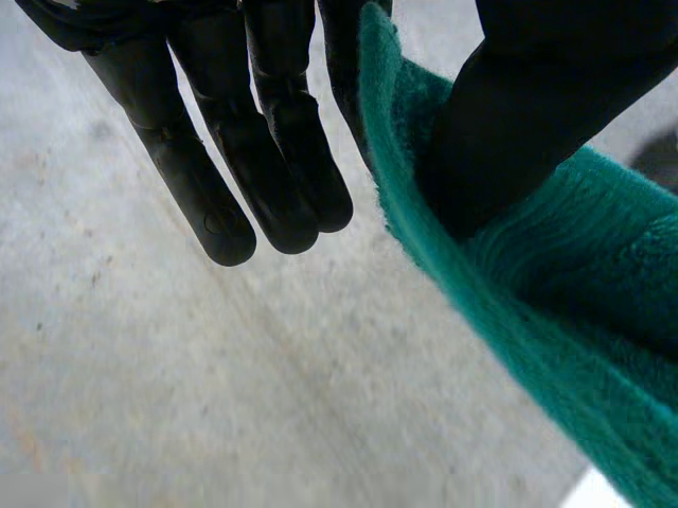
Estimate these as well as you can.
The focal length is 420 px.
Along the camera's viewing axis, the spot at pixel (393, 383) is 0.729 meters out.
The estimated depth of the spot at pixel (162, 421) from the camera is 0.626 meters.
The distance between the camera and the spot at pixel (430, 487) comes out to 0.672 meters.
The spot at pixel (77, 307) is at a depth of 0.664 meters.
The z-distance from the camera to the spot at pixel (299, 272) is 0.776 meters.
